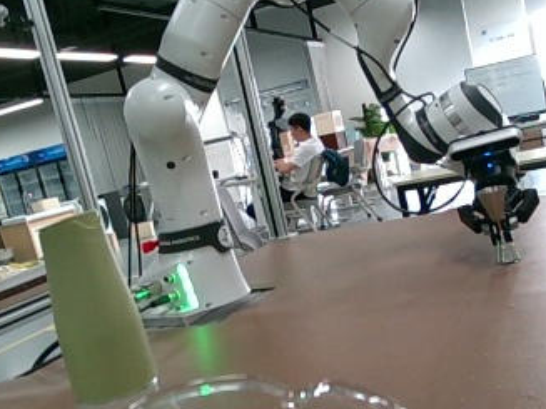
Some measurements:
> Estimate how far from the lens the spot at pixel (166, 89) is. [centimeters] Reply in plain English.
The z-distance from the camera to the spot at pixel (166, 89) is 103.1 centimeters.
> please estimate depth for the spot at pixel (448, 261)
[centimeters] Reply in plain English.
Looking through the camera, the spot at pixel (448, 261) is about 109.3 centimeters away.
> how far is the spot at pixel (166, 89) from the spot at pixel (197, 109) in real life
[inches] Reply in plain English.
The 3D distance between the spot at pixel (197, 109) and the spot at pixel (166, 89) comes to 3.4 inches.
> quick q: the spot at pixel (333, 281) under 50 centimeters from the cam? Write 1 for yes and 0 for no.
0
